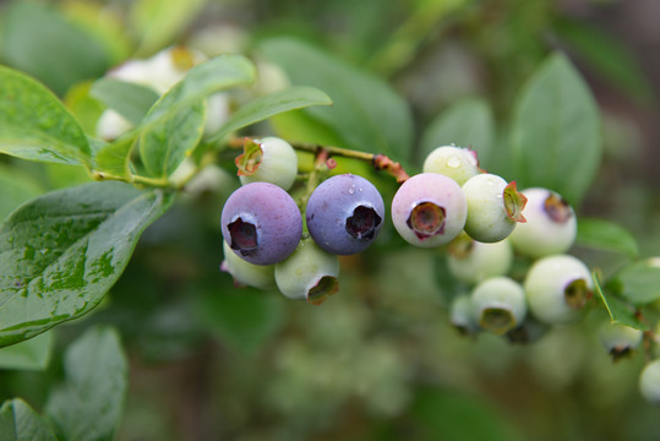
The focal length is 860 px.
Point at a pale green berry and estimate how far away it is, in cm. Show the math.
Location: (545, 224)
Endpoints: (536, 257), (552, 191)
Apparent size = √((552 - 536)² + (257 - 191)²) = 68 px
Real size ≈ 1.4 cm
Depth = focal length · real size / apparent size = 860 · 1.4 / 68 = 17.7 cm
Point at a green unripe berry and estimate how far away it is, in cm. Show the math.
Location: (491, 207)
Endpoints: (487, 173), (495, 241)
Apparent size = √((495 - 487)² + (241 - 173)²) = 68 px
Real size ≈ 1.2 cm
Depth = focal length · real size / apparent size = 860 · 1.2 / 68 = 15.2 cm
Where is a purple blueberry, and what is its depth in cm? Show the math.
Location: (261, 223)
Endpoints: (236, 190), (287, 256)
Apparent size = √((287 - 236)² + (256 - 190)²) = 83 px
Real size ≈ 1.4 cm
Depth = focal length · real size / apparent size = 860 · 1.4 / 83 = 14.5 cm
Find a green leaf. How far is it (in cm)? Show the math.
Location: (556, 131)
Endpoints: (554, 55), (571, 203)
Apparent size = √((571 - 554)² + (203 - 55)²) = 149 px
Real size ≈ 3.6 cm
Depth = focal length · real size / apparent size = 860 · 3.6 / 149 = 20.8 cm
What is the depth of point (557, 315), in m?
0.177
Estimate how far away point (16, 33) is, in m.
0.247
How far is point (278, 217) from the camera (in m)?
0.149
